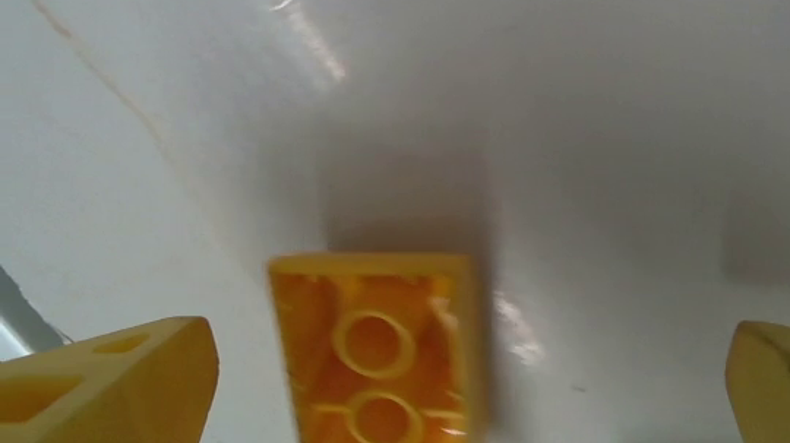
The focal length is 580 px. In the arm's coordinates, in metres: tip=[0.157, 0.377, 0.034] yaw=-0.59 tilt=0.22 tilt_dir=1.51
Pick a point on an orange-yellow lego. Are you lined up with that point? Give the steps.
Orange-yellow lego: pixel (378, 328)
Going straight down, the gripper lands at: (481, 303)
Error right in the image ≈ -0.018 m
Error up in the image ≈ -0.004 m
Image right, in the arm's axes = (cos(yaw), sin(yaw)) = (cos(-0.59), sin(-0.59)) = (0.831, -0.556)
Image up, in the arm's axes = (-sin(yaw), cos(yaw)) = (0.556, 0.831)
Move = error right × image right + error up × image up = -0.018 × (0.831, -0.556) + (-0.004) × (0.556, 0.831) = (-0.017, 0.007) m
Goal = tip + move = (0.157, 0.377) + (-0.017, 0.007) = (0.140, 0.384) m
Distance to move = √((-0.017)² + 0.007²) = 0.018 m
Lined up (within 0.02 m)? 0.018 < 0.02, so yes
